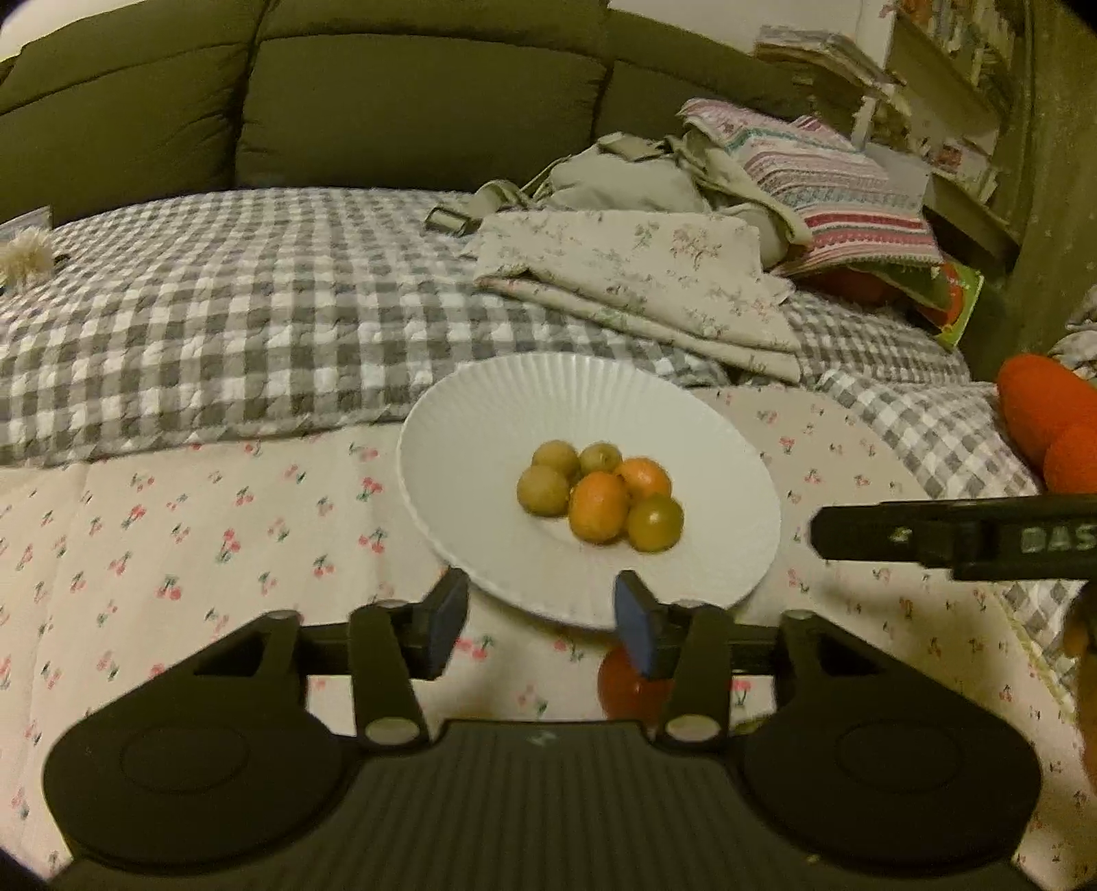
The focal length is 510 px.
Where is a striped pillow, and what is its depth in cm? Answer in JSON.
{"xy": [858, 218], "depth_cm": 50.1}
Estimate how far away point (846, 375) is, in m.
0.42
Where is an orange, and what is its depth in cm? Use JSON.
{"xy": [600, 496], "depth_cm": 25.8}
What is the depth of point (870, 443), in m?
0.36
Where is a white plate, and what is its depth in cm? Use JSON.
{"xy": [470, 437], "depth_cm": 28.9}
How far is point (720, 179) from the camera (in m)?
0.58
